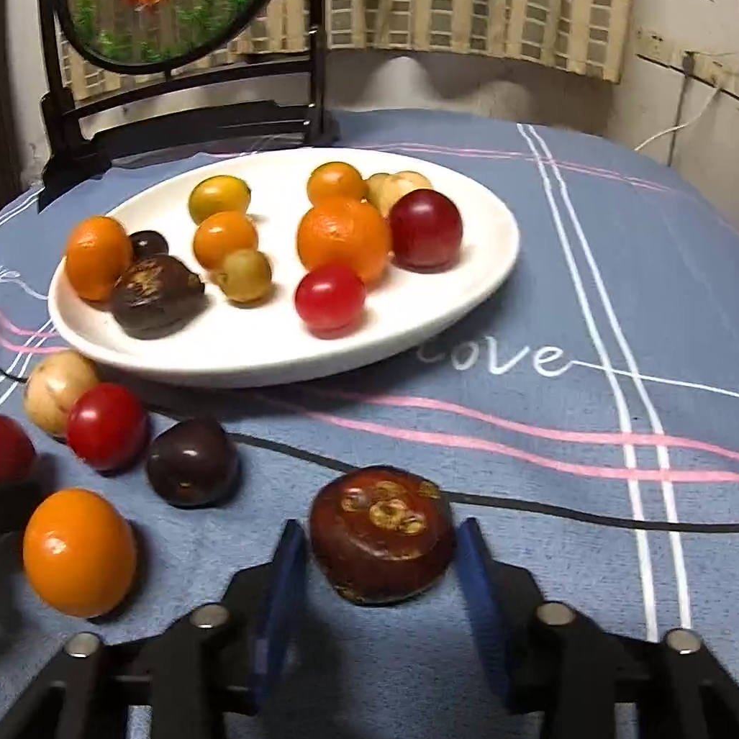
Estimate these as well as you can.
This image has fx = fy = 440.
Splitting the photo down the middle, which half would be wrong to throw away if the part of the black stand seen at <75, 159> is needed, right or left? left
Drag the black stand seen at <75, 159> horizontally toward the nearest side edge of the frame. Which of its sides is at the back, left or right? right
